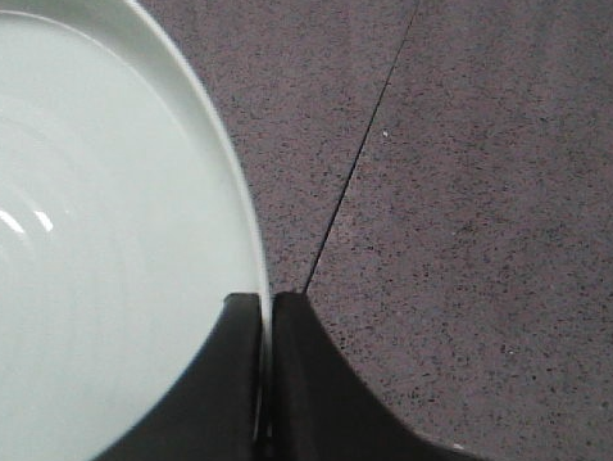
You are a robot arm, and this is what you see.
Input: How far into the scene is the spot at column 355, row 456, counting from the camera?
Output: 7.0 cm
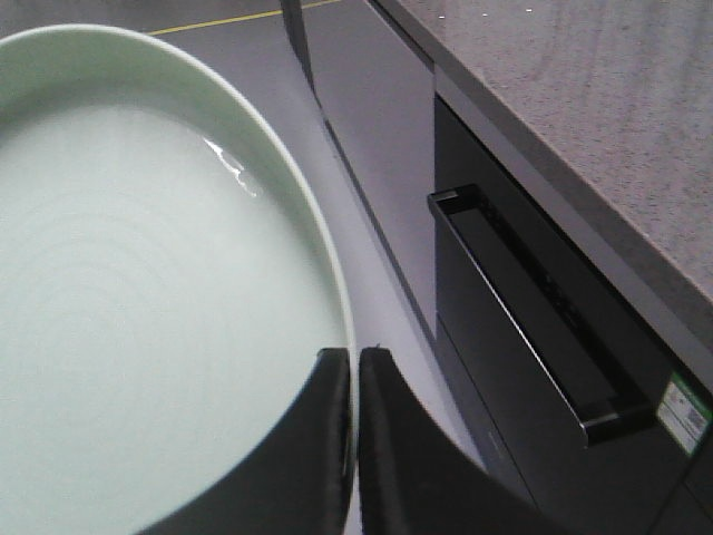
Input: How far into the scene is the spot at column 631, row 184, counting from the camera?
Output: 47.4 cm
